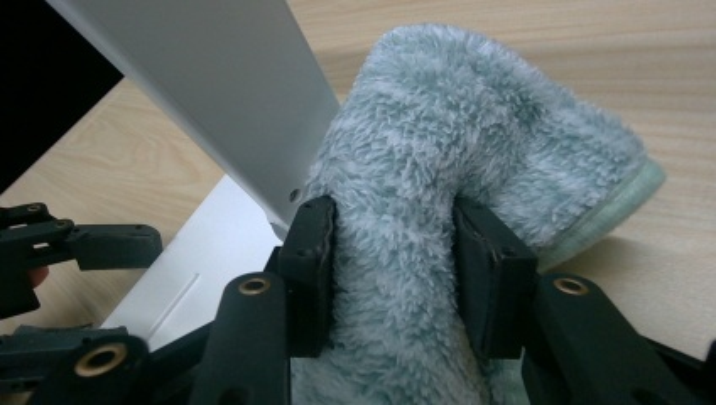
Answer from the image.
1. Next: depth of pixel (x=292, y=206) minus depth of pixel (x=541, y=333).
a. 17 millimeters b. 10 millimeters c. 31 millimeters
c. 31 millimeters
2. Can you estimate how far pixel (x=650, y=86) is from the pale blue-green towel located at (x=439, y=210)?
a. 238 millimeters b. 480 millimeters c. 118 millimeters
c. 118 millimeters
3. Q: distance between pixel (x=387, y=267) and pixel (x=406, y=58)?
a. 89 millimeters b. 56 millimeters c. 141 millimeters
b. 56 millimeters
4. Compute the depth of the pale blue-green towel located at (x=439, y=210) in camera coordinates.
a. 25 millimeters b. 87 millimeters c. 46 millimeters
b. 87 millimeters
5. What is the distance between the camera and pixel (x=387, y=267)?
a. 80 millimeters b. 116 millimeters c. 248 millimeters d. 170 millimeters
a. 80 millimeters
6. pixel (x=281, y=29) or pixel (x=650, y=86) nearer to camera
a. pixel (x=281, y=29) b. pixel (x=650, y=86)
a. pixel (x=281, y=29)
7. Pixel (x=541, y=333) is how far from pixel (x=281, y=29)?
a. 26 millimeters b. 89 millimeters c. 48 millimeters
b. 89 millimeters
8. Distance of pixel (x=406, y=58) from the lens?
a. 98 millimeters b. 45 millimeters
a. 98 millimeters
